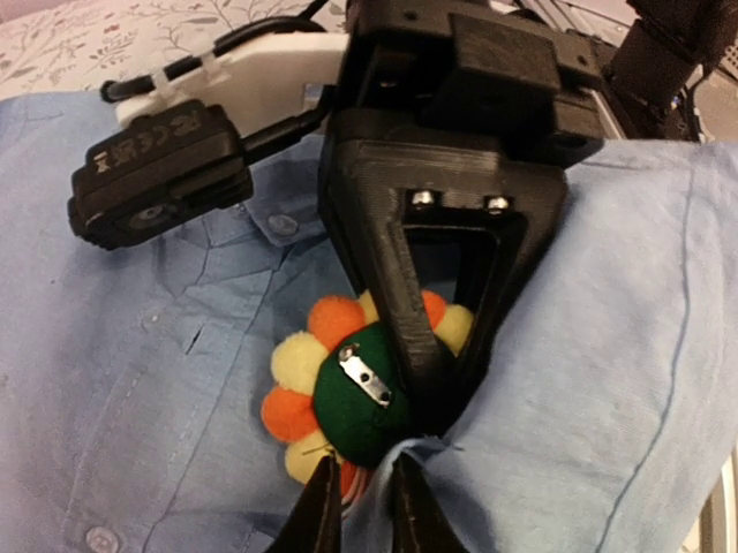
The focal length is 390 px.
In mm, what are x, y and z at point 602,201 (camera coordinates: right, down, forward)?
(67, -20, 96)

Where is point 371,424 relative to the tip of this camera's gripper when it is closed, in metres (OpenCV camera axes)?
(0.001, -0.012, 0.003)

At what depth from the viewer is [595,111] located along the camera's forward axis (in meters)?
0.086

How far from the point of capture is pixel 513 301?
10.2 cm

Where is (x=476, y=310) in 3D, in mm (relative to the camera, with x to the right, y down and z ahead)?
(32, 11, 110)

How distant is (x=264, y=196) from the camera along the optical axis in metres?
0.154

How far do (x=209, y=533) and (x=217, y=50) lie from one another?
0.141 m

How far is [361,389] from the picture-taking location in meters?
0.097

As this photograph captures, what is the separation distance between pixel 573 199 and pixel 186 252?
138 millimetres

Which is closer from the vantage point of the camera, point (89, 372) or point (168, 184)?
point (168, 184)

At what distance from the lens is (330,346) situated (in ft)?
0.332

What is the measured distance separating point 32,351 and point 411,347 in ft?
0.474

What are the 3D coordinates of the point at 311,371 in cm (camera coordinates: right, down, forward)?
(-1.4, 2.6, 10.0)

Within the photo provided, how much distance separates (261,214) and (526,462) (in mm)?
125

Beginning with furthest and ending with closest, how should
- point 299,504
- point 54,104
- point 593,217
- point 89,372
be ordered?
point 54,104 → point 89,372 → point 593,217 → point 299,504

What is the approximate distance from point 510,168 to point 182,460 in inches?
5.20

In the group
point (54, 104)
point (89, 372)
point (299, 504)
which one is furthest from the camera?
point (54, 104)

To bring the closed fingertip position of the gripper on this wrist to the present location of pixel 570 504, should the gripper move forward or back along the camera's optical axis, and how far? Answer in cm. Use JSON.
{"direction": "back", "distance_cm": 2.7}

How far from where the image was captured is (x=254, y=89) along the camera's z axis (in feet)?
0.323

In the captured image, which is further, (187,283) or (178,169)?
(187,283)

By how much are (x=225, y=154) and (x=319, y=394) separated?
0.065 meters

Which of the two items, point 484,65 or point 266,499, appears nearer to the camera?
point 484,65

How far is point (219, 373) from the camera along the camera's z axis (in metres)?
0.124

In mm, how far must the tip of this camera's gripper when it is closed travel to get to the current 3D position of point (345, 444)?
9

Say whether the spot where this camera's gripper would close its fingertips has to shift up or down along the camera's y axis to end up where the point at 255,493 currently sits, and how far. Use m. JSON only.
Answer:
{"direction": "down", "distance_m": 0.018}

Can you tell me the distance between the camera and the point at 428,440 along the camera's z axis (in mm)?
86

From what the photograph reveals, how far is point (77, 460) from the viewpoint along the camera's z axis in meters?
0.101
